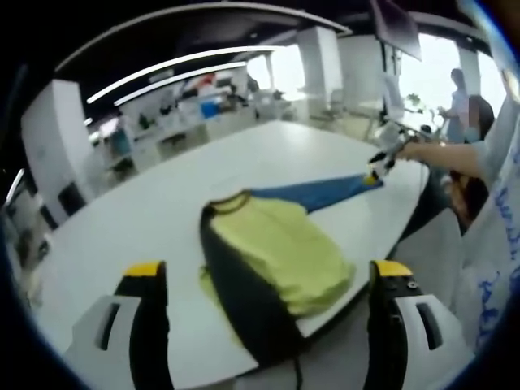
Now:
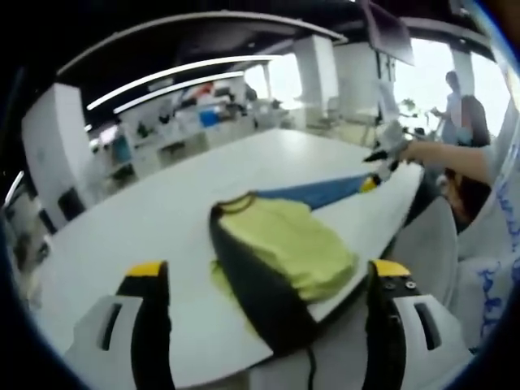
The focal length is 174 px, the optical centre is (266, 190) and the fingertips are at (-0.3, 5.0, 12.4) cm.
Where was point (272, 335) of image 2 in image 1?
[258, 347]
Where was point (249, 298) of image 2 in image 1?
[236, 308]
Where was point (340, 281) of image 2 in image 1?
[333, 296]
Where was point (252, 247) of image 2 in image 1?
[242, 253]
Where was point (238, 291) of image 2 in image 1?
[224, 300]
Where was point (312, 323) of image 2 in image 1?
[300, 338]
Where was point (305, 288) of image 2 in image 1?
[295, 302]
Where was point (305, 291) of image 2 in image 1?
[294, 305]
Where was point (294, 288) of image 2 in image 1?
[283, 301]
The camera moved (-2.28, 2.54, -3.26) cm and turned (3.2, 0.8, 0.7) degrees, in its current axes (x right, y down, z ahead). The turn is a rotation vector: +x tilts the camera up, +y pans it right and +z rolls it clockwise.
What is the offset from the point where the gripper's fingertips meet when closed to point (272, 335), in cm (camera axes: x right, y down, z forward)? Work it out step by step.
Match in image 1: (258, 347)
Lens distortion: too large to triangulate
Depth ≈ 20.0 cm
Right of the camera ≈ 1.0 cm
Down from the camera ≈ 22.8 cm
Offset = (right, down, depth) - fingertips = (1.0, 22.8, 20.0) - (-0.3, 5.0, 12.4) = (1.3, 17.8, 7.6) cm
Would closing now pinch that exact spot? no
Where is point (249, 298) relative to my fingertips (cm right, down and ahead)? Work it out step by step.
Match in image 1: (236, 308)
Lens distortion: too large to triangulate
Depth ≈ 26.1 cm
Right of the camera ≈ -2.9 cm
Down from the camera ≈ 19.0 cm
Offset = (right, down, depth) - fingertips = (-2.9, 19.0, 26.1) - (-0.3, 5.0, 12.4) = (-2.6, 14.0, 13.7) cm
Would closing now pinch that exact spot? no
